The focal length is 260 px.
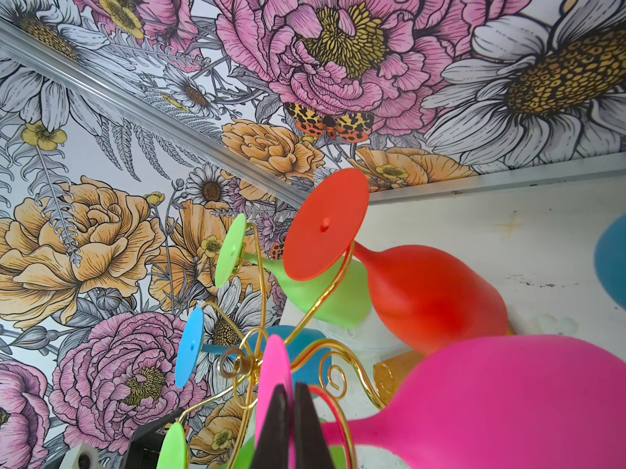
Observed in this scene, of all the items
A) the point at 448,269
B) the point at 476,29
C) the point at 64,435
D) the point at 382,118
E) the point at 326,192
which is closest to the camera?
the point at 326,192

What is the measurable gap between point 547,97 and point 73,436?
1.017m

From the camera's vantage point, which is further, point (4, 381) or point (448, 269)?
point (4, 381)

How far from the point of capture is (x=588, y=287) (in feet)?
1.041

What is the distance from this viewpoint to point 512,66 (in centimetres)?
29.5

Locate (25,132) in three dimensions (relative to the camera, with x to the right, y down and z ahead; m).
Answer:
(-0.590, -0.197, 0.500)

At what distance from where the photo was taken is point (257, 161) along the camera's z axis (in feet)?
2.400

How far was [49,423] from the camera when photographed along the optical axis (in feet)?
1.688

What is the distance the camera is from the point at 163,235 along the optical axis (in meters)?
0.646

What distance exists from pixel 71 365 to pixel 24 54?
2.015 ft

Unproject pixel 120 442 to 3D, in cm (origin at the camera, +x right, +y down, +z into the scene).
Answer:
(-48.2, 48.5, 59.1)

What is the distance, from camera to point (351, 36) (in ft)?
1.031

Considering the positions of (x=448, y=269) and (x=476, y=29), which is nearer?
(x=448, y=269)

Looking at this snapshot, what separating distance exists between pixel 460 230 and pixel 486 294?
249 mm

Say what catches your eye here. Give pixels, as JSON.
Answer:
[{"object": "pink wine glass", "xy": [532, 405]}]

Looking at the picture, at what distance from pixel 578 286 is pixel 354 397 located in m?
0.361

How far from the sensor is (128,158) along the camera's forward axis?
0.601 metres

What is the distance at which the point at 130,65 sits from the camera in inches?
19.16
